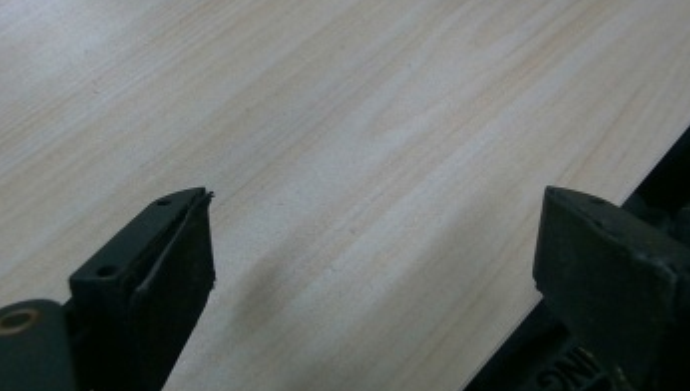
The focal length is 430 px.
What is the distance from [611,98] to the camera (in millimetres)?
138

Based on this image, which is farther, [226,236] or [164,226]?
[226,236]

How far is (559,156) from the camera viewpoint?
0.434 feet

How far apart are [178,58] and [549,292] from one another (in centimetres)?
13.8

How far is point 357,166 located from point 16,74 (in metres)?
0.130

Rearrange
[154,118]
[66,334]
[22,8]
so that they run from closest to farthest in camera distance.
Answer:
[66,334], [154,118], [22,8]

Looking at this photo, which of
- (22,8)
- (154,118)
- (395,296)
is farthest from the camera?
(22,8)

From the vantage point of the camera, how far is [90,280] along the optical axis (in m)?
0.062

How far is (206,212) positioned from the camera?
93mm

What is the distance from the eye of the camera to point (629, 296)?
6.9cm

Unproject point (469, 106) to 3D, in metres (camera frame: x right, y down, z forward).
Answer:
(0.040, -0.029, 0.140)

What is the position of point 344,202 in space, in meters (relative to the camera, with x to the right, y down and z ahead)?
(0.000, 0.002, 0.130)

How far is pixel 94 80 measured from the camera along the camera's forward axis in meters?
0.151

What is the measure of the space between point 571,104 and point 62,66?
0.177 meters

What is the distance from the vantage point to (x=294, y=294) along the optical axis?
4.77 inches

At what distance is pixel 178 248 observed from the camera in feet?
0.259

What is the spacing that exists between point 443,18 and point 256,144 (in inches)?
3.19

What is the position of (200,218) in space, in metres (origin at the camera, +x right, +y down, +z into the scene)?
(-0.030, 0.005, 0.090)

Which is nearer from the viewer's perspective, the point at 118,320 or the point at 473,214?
the point at 118,320

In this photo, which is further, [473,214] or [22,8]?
[22,8]

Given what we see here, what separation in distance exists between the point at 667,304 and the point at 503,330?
0.057m

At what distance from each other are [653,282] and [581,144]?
7.9 centimetres

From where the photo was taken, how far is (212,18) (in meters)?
0.159
